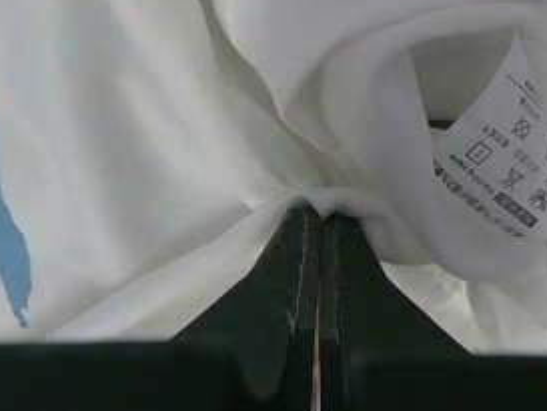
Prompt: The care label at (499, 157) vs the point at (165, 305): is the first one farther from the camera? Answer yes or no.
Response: no

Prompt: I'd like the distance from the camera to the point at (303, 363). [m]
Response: approx. 0.080m

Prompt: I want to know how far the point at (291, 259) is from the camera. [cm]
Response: approx. 11.5cm

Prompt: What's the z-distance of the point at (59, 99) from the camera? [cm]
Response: approx. 15.4cm

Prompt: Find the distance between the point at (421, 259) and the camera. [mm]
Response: approx. 151mm

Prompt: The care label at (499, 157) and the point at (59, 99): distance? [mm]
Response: approx. 84mm

